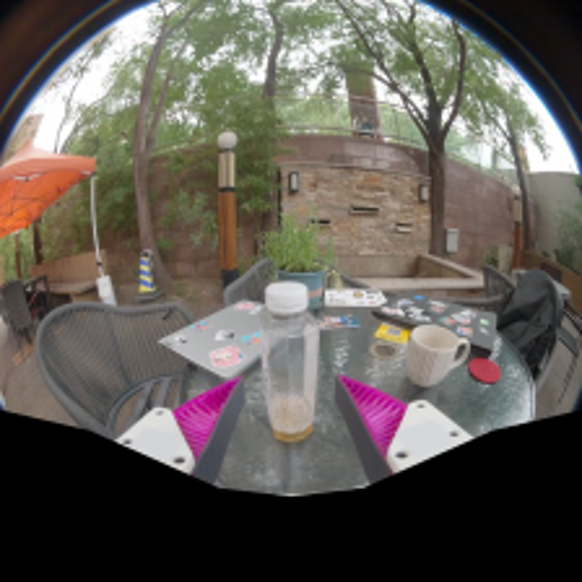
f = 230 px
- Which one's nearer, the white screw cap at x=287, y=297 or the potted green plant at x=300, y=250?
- The white screw cap.
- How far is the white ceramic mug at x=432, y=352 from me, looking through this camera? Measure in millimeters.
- I'd say 301 millimeters.
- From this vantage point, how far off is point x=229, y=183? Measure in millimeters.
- Looks like 2308 millimeters.
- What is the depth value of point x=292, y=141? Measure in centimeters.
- Point x=292, y=141 sits about 295 centimeters away.
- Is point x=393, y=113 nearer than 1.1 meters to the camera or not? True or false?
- false
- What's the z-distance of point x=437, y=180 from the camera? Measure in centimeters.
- 287 centimeters or so.
